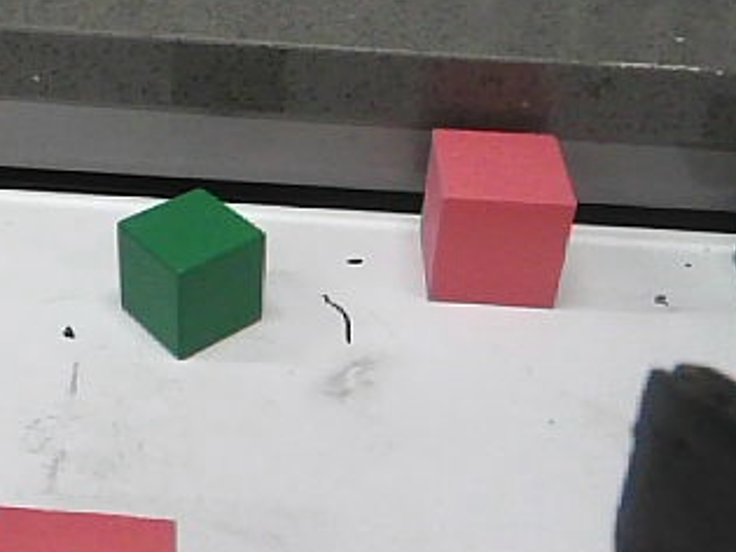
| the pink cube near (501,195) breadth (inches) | 2.6 |
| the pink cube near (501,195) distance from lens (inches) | 20.1 |
